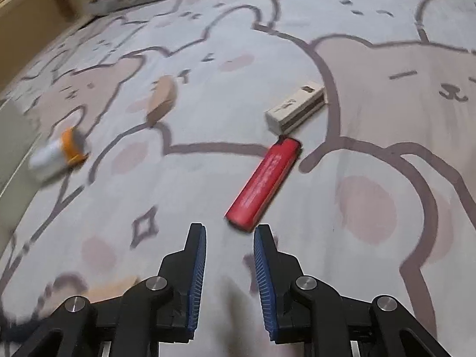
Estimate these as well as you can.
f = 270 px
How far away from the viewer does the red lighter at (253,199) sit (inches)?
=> 6.9 inches
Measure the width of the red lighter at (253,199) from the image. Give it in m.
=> 0.020 metres
